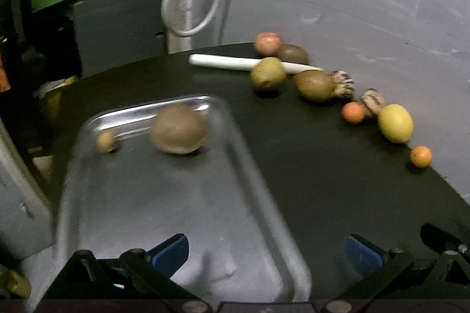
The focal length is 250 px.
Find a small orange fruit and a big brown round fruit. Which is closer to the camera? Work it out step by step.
Small orange fruit: at (354, 113), depth ≈ 33.8 cm
Big brown round fruit: at (179, 129), depth ≈ 23.8 cm
Depths: 23.8 < 33.8
Answer: big brown round fruit
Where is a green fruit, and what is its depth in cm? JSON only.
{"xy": [268, 74], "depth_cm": 34.1}
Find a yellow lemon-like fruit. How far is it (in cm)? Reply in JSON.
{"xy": [396, 123], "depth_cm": 31.2}
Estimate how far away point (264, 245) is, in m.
0.207
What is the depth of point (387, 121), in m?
0.320
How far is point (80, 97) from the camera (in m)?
0.327
